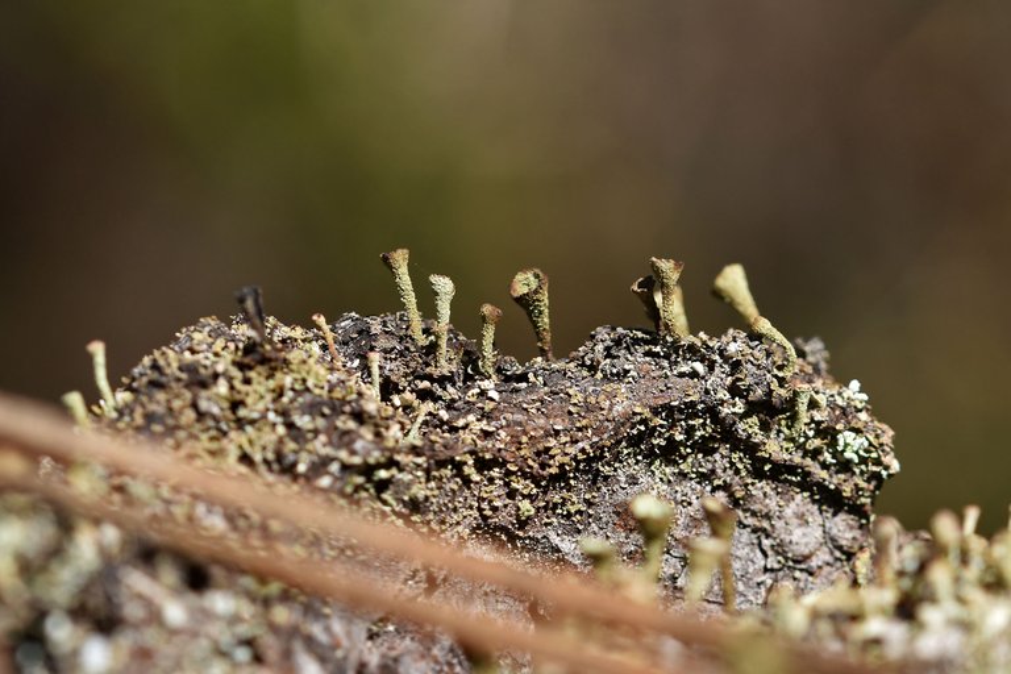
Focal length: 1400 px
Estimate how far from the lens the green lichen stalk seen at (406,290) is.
Roughly 16.2 centimeters
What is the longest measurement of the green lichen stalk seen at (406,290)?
Roughly 1.1 centimeters
